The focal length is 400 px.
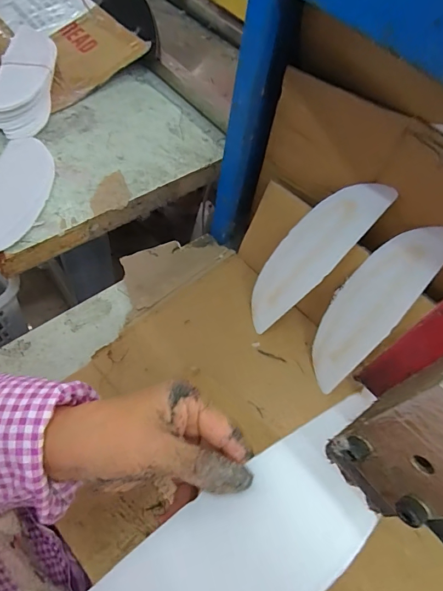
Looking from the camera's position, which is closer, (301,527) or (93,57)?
(301,527)

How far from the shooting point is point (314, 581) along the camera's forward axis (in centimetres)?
20.2

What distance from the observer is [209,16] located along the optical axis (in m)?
0.832

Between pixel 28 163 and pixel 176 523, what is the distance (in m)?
0.549

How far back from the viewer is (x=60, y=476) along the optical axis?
24.5 centimetres

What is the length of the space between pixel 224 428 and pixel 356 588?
292mm

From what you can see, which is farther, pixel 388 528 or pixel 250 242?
pixel 250 242

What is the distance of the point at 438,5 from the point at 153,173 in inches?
16.39

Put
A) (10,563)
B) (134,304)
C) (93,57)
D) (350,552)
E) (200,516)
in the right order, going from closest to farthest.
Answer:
(350,552) → (200,516) → (10,563) → (134,304) → (93,57)

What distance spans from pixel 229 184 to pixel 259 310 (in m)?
0.169

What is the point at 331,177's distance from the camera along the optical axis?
468 mm

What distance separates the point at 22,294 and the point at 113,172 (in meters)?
0.942

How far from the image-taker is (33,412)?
234 millimetres

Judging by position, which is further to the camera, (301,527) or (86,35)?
(86,35)

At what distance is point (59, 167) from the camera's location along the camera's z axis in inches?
23.37

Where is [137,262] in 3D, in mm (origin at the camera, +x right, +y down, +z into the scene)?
(-118, -45, 549)

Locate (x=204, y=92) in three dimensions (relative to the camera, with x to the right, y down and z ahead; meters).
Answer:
(-0.032, -0.341, 0.700)

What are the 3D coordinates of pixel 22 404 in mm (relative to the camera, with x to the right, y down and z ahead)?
(-126, 69, 239)

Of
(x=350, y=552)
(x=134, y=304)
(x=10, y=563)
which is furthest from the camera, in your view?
(x=134, y=304)

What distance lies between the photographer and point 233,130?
47.8 cm

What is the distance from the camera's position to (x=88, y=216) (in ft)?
1.794

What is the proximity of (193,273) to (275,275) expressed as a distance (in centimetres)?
12.0

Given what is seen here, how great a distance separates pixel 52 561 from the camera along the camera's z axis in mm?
400
